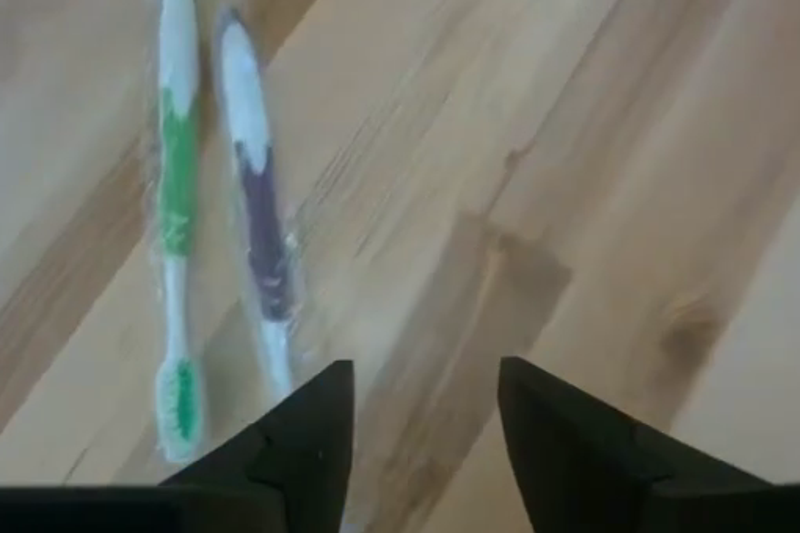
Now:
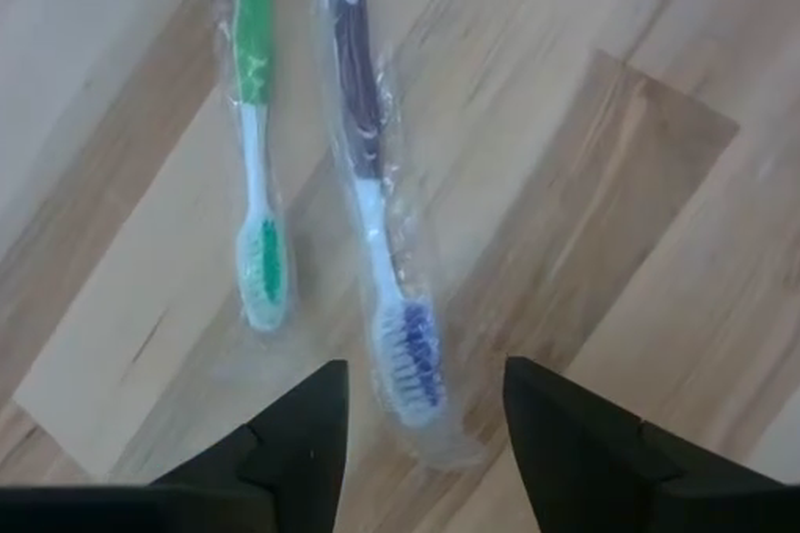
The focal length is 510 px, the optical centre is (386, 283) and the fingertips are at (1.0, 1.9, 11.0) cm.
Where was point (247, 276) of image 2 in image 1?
[163, 414]
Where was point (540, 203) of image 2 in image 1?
[420, 337]
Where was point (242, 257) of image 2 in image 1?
[160, 397]
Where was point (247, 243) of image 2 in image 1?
[164, 384]
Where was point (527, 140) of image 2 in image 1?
[408, 284]
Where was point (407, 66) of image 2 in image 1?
[308, 221]
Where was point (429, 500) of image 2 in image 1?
out of view
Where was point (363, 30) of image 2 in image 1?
[267, 196]
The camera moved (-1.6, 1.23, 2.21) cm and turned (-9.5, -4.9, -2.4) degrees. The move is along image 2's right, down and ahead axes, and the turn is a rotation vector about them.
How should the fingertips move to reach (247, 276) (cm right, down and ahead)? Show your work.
In image 1: (163, 414)
Lens distortion: small
Corrected for the turn = (163, 414) rotated by (9.5, 4.9, 2.4) degrees = (215, 316)
Shift in y = 316 - 276 = 40 px
Pixels from centre = 316 - 283 = 33 px
Depth = (focal length * move down - pixels from centre * move ahead) / shift = (510 * 1.23 - 33 * 2.21) / 40 = (627.3 - 72.93) / 40 = 554.37 / 40 = 13.9 cm
Right of the camera = (x - centre x) * depth / focal length = (247 - 386) * 13.9 / 510 = -3.8 cm
Down from the camera = (y - centre y) * depth / focal length = (276 - 283) * 13.9 / 510 = -0.2 cm
Offset = (right, down, depth) - fingertips = (-3.8, -0.2, 13.9) - (1.0, 1.9, 11.0) = (-4.8, -2.1, 2.9) cm
Is that point where the fingertips would close? no
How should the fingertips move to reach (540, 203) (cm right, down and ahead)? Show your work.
In image 1: (420, 337)
Lens distortion: small
Corrected for the turn = (420, 337) rotated by (9.5, 4.9, 2.4) degrees = (463, 255)
Shift in x = 463 - 540 = -77 px
Pixels from centre = 463 - 386 = 77 px
Depth = (focal length * move right - pixels from centre * move ahead) / shift = (510 * (-1.6) - 77 * 2.21) / (-77) = (-816 - 170.17) / (-77) = -986.17 / (-77) = 12.8 cm
Right of the camera = (x - centre x) * depth / focal length = (540 - 386) * 12.8 / 510 = 3.9 cm
Down from the camera = (y - centre y) * depth / focal length = (203 - 283) * 12.8 / 510 = -2.0 cm
Offset = (right, down, depth) - fingertips = (3.9, -2.0, 12.8) - (1.0, 1.9, 11.0) = (2.9, -3.9, 1.8) cm
Is that point where the fingertips would close? no
